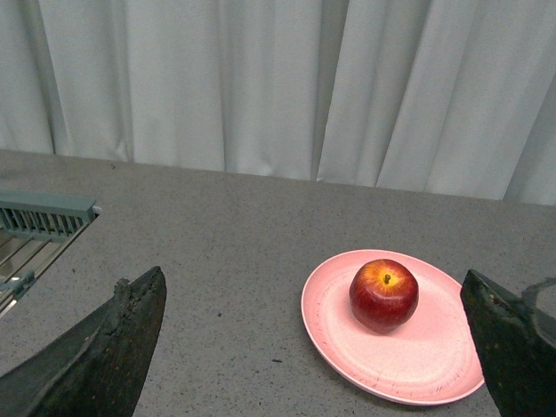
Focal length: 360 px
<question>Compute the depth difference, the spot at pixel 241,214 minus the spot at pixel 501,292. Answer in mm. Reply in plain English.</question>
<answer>Something like 552 millimetres.</answer>
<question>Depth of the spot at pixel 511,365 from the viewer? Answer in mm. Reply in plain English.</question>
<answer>The camera is 80 millimetres from the spot at pixel 511,365.</answer>
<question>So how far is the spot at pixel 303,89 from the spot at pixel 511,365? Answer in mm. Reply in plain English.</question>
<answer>Looks like 642 millimetres.</answer>
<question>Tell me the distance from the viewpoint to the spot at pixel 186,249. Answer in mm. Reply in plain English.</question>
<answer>The camera is 548 millimetres from the spot at pixel 186,249.</answer>
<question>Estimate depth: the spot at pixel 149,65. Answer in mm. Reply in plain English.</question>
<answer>Maybe 680 millimetres.</answer>
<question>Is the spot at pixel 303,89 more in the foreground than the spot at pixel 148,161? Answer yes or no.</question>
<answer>yes</answer>
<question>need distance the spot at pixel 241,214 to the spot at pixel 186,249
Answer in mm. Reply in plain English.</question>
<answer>It's about 128 millimetres.</answer>
